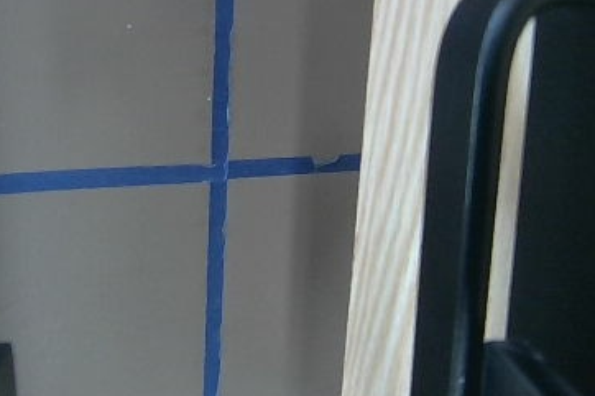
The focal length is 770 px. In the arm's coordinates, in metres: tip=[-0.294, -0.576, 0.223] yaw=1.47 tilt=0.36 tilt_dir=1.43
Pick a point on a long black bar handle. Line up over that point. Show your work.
Long black bar handle: at (488, 22)
Where the gripper would land: (57, 164)
Gap right in the picture ≈ 0.035 m
Gap up in the picture ≈ 0.069 m
Picture right, in the arm's axes = (cos(yaw), sin(yaw)) = (cos(1.47), sin(1.47)) = (0.101, 0.995)
Picture up, in the arm's axes = (-sin(yaw), cos(yaw)) = (-0.995, 0.101)
Move = gap right × picture right + gap up × picture up = 0.035 × (0.101, 0.995) + 0.069 × (-0.995, 0.101) = (-0.065, 0.042) m
New position = tip + move = (-0.294, -0.576) + (-0.065, 0.042) = (-0.359, -0.534) m
Length of the move = √((-0.065)² + 0.042²) = 0.077 m
Lined up to begin with (within 0.02 m)? 0.077 ≥ 0.02, so no
